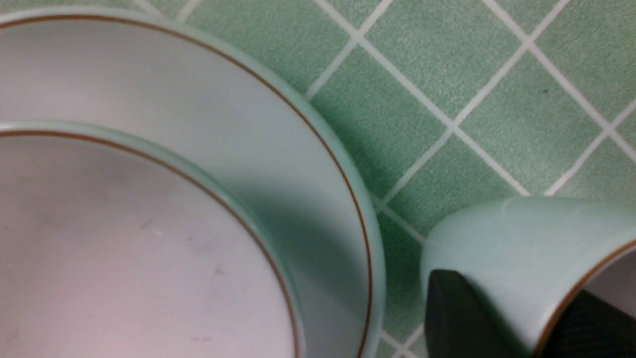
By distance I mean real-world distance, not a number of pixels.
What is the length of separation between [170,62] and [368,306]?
0.100 m

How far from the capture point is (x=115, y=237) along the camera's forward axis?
152mm

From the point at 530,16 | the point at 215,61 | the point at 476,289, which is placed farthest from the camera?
the point at 530,16

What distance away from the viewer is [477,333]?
0.279 feet

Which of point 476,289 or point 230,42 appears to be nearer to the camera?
point 476,289

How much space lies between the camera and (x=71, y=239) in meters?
0.151

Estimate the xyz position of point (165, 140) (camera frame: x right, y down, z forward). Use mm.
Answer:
(-52, -15, 147)

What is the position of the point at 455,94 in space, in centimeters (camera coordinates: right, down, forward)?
(4.5, -3.3, 16.0)

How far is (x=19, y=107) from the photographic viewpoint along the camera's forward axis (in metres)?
0.139

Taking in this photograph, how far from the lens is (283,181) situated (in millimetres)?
147

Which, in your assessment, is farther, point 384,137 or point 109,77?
point 384,137

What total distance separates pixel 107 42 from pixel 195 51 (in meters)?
0.026

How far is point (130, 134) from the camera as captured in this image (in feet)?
0.475

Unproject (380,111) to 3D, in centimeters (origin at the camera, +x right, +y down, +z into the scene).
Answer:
(1.9, -2.7, 15.9)

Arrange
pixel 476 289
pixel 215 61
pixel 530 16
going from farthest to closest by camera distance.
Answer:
pixel 530 16 > pixel 215 61 > pixel 476 289

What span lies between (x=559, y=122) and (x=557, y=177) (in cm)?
2.1

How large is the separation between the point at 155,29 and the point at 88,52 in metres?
0.022

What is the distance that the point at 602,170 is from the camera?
0.172 meters

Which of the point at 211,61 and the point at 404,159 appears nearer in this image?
the point at 211,61

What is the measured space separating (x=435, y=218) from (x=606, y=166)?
0.068 metres

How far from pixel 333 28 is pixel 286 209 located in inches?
2.45

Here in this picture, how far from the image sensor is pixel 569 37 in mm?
159

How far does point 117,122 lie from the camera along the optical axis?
0.144 meters
